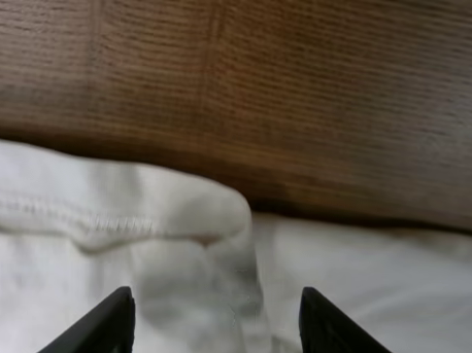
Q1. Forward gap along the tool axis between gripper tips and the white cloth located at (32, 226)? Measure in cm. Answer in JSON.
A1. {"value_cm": 3.8}

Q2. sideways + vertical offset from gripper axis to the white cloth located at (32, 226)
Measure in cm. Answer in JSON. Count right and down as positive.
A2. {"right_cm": -7.2, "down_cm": -0.1}

